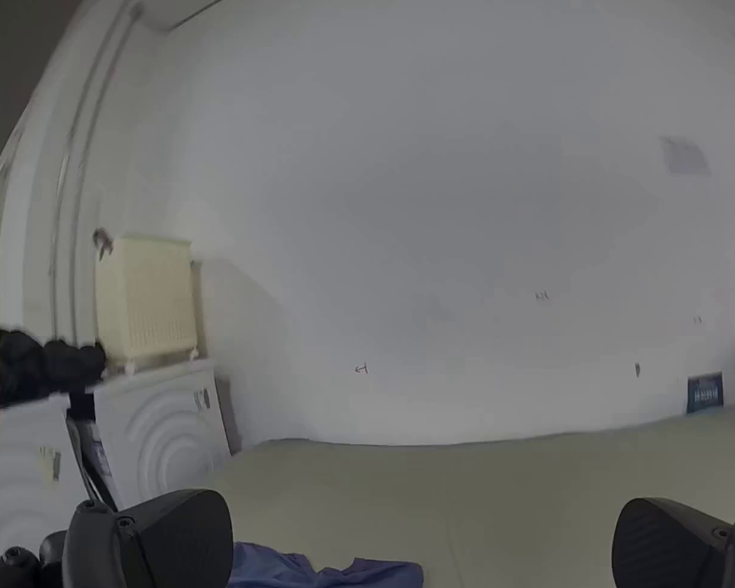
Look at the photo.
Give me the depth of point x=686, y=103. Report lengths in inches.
32.5 inches.
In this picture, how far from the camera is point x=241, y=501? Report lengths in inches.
32.4 inches.
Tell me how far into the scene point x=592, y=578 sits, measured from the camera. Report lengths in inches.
11.9 inches.
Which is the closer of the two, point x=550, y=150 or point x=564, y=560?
Point x=564, y=560.
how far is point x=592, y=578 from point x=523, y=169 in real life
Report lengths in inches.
45.1 inches.
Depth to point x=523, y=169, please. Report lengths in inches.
40.8 inches.
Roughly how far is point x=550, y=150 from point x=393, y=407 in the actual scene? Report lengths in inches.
42.0 inches.
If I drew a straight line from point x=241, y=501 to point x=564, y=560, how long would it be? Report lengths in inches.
33.0 inches.
